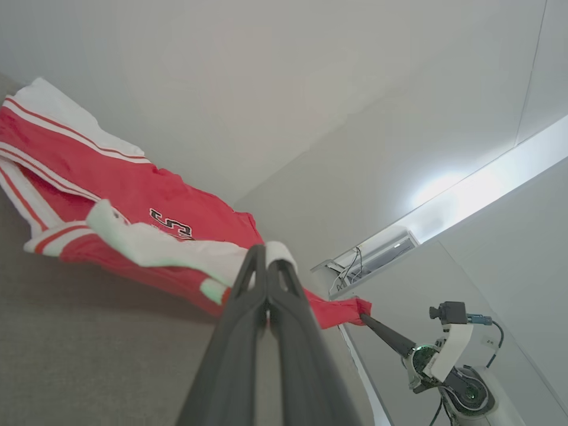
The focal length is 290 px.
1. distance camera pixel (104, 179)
0.276 m
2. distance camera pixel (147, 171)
0.354 m
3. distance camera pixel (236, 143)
0.707 m
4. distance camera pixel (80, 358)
0.184 m
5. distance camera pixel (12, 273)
0.175 m
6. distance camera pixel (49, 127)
0.255 m
